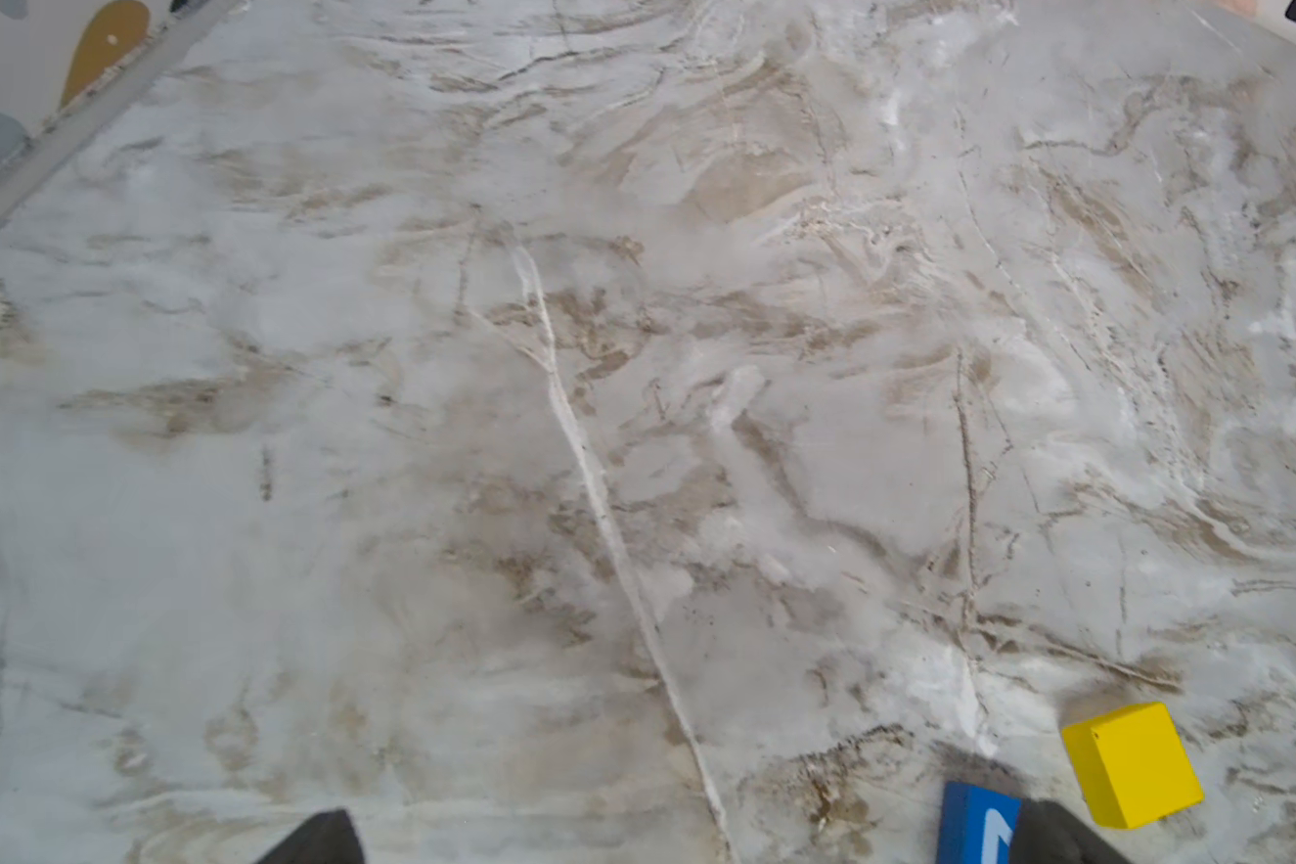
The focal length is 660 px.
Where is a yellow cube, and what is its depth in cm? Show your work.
Position in the image: (1129, 756)
Endpoints: (1081, 785), (1182, 746)
Size in pixels = sqrt((1182 - 1081)^2 + (785 - 746)^2) = 108 px
True size ≈ 3.5 cm
Distance = focal length * true size / size in pixels = 660 * 3.5 / 108 = 21.4 cm
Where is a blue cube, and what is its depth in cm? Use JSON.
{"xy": [979, 814], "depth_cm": 20.0}
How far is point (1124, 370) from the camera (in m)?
0.281
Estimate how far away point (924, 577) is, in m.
0.237
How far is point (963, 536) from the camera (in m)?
0.245
